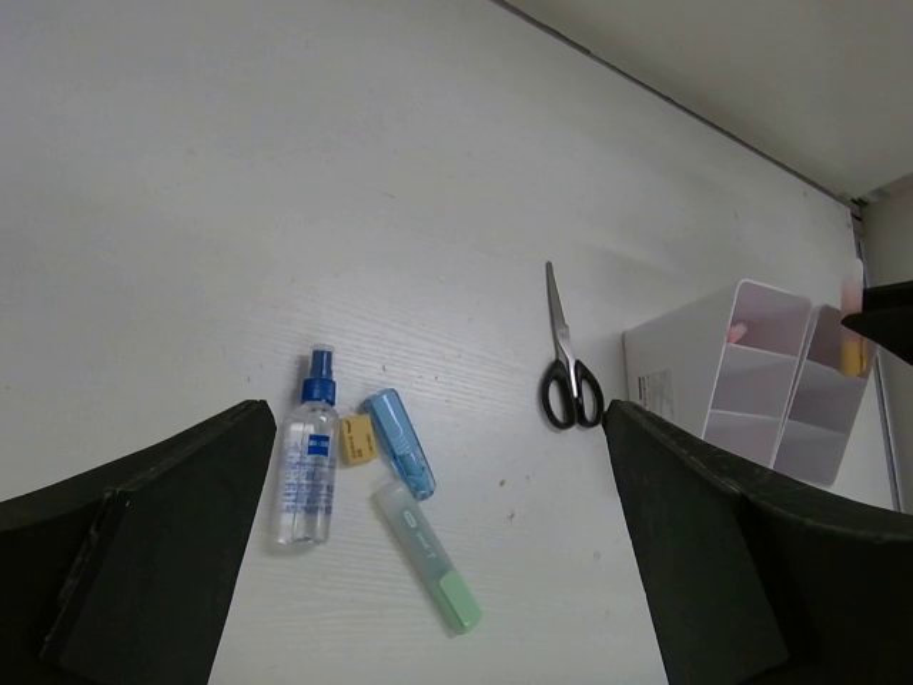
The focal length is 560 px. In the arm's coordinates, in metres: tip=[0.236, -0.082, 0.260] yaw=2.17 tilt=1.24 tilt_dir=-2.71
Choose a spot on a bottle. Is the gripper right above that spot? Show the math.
Bottle: pixel (307, 460)
Going straight down, the gripper lands at: (286, 480)
Offset right in the picture ~ 0.011 m
Offset up in the picture ~ 0.012 m
Picture right, in the arm's axes = (cos(yaw), sin(yaw)) = (cos(2.17), sin(2.17)) = (-0.564, 0.826)
Picture up, in the arm's axes = (-sin(yaw), cos(yaw)) = (-0.826, -0.564)
Move = offset right * picture right + offset up * picture up = 0.011 * (-0.564, 0.826) + 0.012 * (-0.826, -0.564) = (-0.016, 0.002) m
New position = tip + move = (0.236, -0.082) + (-0.016, 0.002) = (0.220, -0.080) m
Distance to move = sqrt((-0.016)**2 + 0.002**2) = 0.016 m
Lined up (within 0.02 m)? 0.016 < 0.02, so yes
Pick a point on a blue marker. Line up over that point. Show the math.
Blue marker: pixel (401, 444)
Going straight down, the gripper lands at: (286, 480)
Offset right in the picture ~ 0.080 m
Offset up in the picture ~ 0.028 m
Picture right, in the arm's axes = (cos(yaw), sin(yaw)) = (cos(2.17), sin(2.17)) = (-0.564, 0.826)
Picture up, in the arm's axes = (-sin(yaw), cos(yaw)) = (-0.826, -0.564)
Move = offset right * picture right + offset up * picture up = 0.080 * (-0.564, 0.826) + 0.028 * (-0.826, -0.564) = (-0.068, 0.050) m
New position = tip + move = (0.236, -0.082) + (-0.068, 0.050) = (0.168, -0.032) m
Distance to move = sqrt((-0.068)**2 + 0.050**2) = 0.084 m
Lined up before moving (within 0.02 m)? 0.084 >= 0.02, so no
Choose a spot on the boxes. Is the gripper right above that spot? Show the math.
Boxes: pixel (742, 374)
Going straight down, the gripper lands at: (286, 480)
Offset right in the picture ~ 0.385 m
Offset up in the picture ~ 0.101 m
Picture right, in the arm's axes = (cos(yaw), sin(yaw)) = (cos(2.17), sin(2.17)) = (-0.564, 0.826)
Picture up, in the arm's axes = (-sin(yaw), cos(yaw)) = (-0.826, -0.564)
Move = offset right * picture right + offset up * picture up = 0.385 * (-0.564, 0.826) + 0.101 * (-0.826, -0.564) = (-0.301, 0.261) m
New position = tip + move = (0.236, -0.082) + (-0.301, 0.261) = (-0.065, 0.179) m
Distance to move = sqrt((-0.301)**2 + 0.261**2) = 0.398 m
Lined up (within 0.02 m)? 0.398 >= 0.02, so no
